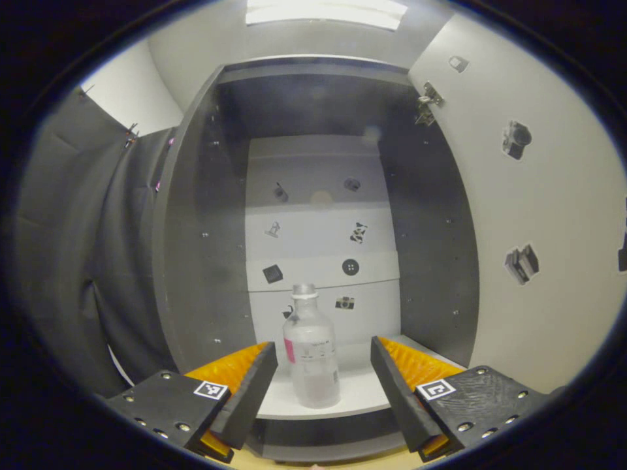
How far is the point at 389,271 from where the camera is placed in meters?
0.492

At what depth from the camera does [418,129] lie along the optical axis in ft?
1.081

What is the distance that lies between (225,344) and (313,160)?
0.541 m

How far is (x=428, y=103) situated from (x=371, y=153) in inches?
12.75

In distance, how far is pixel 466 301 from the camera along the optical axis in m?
0.236

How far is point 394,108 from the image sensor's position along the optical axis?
15.29 inches

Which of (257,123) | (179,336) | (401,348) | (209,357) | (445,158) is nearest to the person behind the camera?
(401,348)

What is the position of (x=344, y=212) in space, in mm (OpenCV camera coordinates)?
(79, -66, 526)

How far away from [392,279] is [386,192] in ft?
0.882

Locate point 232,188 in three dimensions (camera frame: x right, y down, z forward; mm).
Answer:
(-171, -109, 404)

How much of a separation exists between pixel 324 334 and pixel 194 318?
6.14 inches

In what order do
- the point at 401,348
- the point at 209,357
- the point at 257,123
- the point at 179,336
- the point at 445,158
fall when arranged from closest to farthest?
the point at 401,348 → the point at 179,336 → the point at 209,357 → the point at 445,158 → the point at 257,123

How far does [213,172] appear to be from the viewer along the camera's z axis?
301mm

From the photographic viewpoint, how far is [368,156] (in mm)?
570

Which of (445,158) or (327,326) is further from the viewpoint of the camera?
(445,158)

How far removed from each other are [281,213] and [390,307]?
0.388 m

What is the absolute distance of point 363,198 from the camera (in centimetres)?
53.8

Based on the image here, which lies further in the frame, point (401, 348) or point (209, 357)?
point (209, 357)

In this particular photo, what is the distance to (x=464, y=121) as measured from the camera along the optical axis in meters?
0.188

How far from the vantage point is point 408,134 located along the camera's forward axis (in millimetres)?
375

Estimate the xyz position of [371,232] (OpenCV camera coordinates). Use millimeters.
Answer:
(147, -9, 515)

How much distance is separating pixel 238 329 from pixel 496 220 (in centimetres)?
45.3
